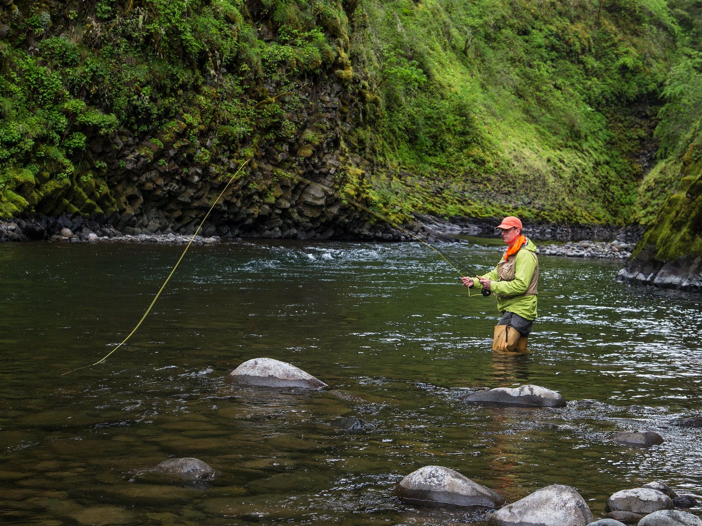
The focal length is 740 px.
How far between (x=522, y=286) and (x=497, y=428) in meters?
3.31

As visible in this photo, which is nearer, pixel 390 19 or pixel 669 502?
pixel 669 502

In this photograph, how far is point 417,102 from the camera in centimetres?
3435

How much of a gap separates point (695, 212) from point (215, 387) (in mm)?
13771

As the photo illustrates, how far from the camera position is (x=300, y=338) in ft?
29.1

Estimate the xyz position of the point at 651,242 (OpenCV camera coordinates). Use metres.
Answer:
(7.64, -0.51, 18.36)

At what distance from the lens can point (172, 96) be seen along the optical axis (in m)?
21.8

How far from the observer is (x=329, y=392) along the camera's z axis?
644 cm

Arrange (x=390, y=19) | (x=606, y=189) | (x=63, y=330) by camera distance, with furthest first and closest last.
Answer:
(x=606, y=189) > (x=390, y=19) > (x=63, y=330)

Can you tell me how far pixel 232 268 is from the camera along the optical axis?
51.3 feet

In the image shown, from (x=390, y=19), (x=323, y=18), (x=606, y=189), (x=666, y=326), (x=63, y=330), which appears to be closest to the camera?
(x=63, y=330)

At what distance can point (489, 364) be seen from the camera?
8.02 m

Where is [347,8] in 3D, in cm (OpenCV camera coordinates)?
(-14, -963, 2767)

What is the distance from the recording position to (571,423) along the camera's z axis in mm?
5807

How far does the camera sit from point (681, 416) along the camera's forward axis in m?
6.05

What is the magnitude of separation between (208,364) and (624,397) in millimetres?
3937

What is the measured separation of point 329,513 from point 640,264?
16.3 metres

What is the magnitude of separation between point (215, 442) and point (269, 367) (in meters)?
1.73

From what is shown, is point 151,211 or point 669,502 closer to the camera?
point 669,502

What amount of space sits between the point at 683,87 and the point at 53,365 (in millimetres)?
33368

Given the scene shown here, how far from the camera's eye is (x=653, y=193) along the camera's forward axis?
3358 centimetres

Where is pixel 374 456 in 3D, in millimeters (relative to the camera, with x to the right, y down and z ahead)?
(155, 1247, 4837)

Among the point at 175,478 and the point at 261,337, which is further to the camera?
the point at 261,337
